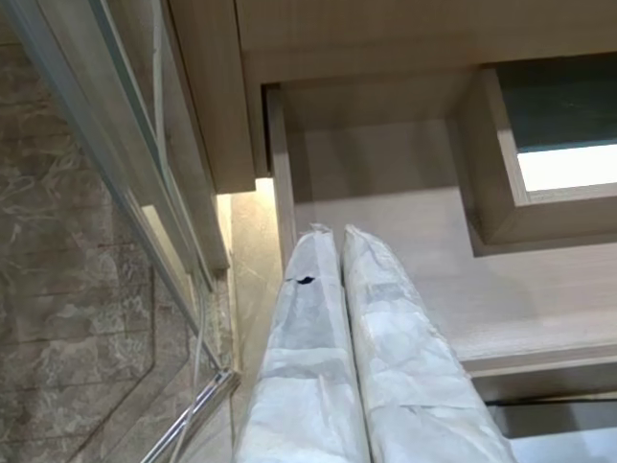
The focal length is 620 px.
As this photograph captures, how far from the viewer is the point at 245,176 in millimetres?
790

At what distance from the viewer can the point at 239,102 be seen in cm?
65.4

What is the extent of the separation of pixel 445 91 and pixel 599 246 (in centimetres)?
27.0

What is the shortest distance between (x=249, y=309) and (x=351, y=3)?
1.718 feet

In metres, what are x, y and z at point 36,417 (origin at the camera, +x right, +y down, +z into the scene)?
(-0.375, 0.254, 0.799)

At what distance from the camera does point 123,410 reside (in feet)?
2.69

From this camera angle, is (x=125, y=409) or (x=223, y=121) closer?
(x=223, y=121)

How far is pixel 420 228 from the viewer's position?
0.76m

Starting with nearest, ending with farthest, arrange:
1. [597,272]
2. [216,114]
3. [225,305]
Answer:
[216,114] < [597,272] < [225,305]

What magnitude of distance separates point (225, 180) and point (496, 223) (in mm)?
336

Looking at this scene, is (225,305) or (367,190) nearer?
(367,190)

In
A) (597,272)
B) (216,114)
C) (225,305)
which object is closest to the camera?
(216,114)

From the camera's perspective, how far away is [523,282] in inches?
29.36

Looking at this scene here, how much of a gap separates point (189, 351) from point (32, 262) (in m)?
0.27

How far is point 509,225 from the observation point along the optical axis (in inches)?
28.21

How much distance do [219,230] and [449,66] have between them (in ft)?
1.22

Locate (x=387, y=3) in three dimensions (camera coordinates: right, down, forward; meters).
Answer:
(0.066, -0.201, 0.566)

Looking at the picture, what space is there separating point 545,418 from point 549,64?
488 mm

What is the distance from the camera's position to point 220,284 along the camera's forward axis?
919mm

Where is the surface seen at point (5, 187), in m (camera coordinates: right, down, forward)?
(-0.480, -0.069, 0.942)

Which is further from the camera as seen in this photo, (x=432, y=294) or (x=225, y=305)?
(x=225, y=305)

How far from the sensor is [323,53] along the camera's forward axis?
0.62 meters

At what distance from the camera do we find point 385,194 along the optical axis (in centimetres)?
77.7
